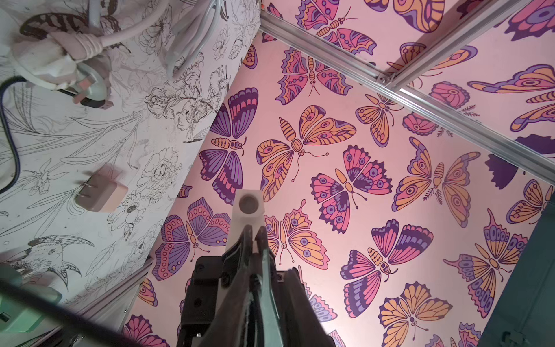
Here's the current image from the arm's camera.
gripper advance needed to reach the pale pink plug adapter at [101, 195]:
147 mm
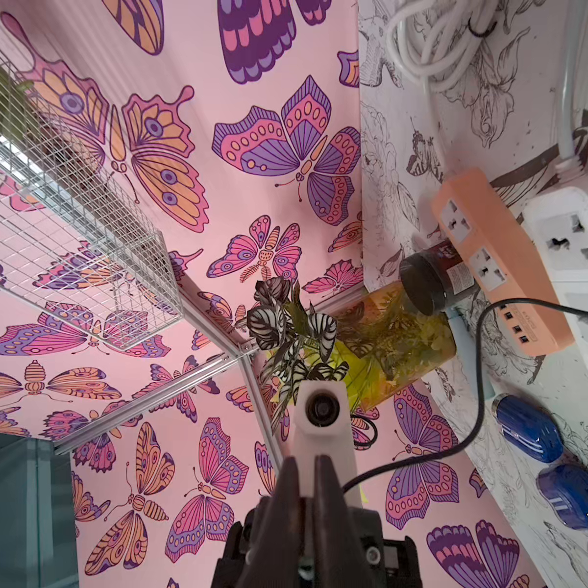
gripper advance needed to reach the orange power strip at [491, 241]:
201 mm
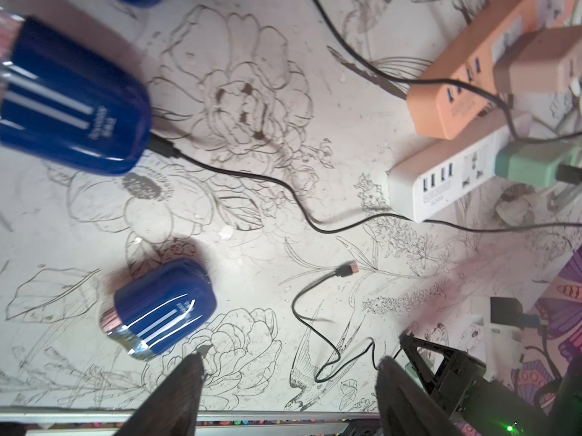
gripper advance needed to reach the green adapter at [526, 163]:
175 mm
